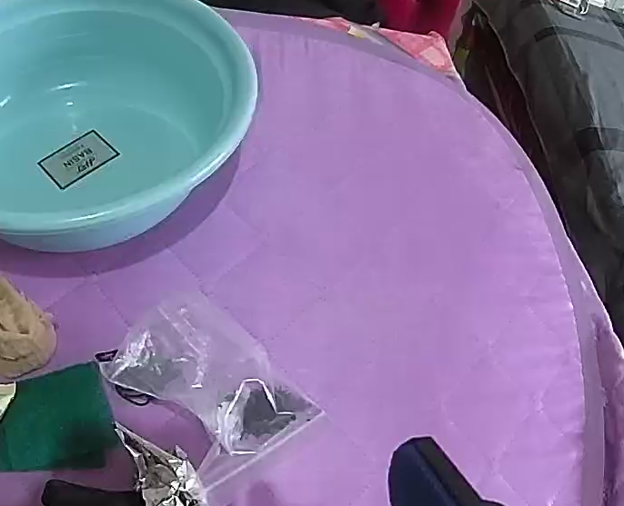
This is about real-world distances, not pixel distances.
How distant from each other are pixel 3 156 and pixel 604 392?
534mm

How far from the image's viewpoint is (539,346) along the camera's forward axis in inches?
16.33

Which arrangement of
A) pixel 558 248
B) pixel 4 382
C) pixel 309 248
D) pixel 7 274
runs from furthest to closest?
pixel 558 248 > pixel 309 248 > pixel 7 274 > pixel 4 382

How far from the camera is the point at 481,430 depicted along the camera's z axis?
36.9 cm

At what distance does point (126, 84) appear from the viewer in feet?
1.52

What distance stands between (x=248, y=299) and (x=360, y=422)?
0.382 feet

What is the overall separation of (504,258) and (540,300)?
46mm

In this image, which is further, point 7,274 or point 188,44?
point 188,44

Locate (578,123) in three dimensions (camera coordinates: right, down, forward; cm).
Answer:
(53.4, -25.0, 99.1)

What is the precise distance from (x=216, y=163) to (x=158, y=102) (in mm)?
167

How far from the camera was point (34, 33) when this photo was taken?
1.381 feet

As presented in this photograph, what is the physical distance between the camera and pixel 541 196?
0.50 m

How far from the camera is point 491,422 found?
373 mm

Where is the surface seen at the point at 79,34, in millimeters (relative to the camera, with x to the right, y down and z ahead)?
(-196, -199, 441)

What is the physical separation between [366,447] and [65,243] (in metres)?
0.24

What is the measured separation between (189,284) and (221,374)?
10.6 centimetres

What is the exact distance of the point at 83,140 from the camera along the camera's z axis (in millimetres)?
437

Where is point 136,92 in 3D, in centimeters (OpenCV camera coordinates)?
(-14.9, -14.4, 46.3)

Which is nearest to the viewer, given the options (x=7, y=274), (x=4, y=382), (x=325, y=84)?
(x=4, y=382)

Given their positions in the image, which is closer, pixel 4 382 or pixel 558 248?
pixel 4 382

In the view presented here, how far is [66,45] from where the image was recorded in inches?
17.37

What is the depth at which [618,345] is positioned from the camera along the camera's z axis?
1.377 ft
